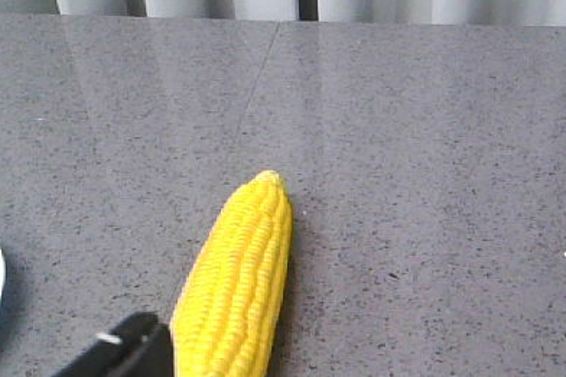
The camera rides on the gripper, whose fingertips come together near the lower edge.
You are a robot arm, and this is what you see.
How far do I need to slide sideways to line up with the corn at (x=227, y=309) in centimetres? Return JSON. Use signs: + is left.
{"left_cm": 7.0}
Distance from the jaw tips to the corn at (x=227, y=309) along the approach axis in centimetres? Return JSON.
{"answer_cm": 18.6}
